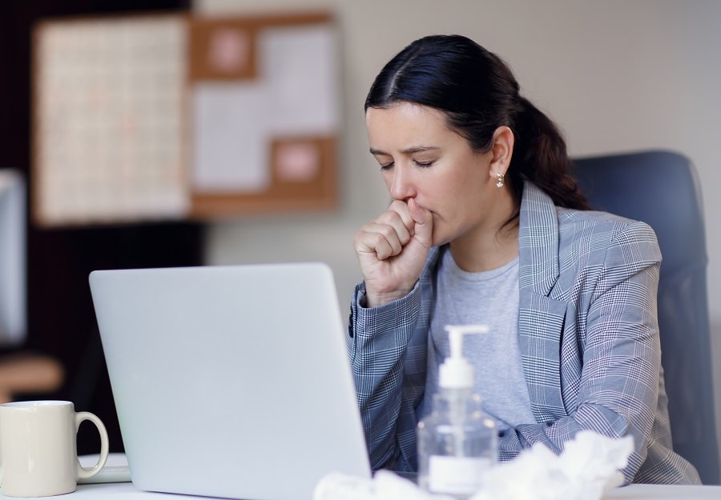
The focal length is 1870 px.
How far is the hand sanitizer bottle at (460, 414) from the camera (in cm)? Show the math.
Opposite edges: (457, 325), (457, 498)
Real size ≈ 21.2 cm
Apparent size = 498 − 325 = 173 px
Depth = focal length × real size ÷ apparent size = 1870 × 21.2 ÷ 173 = 229.2 cm
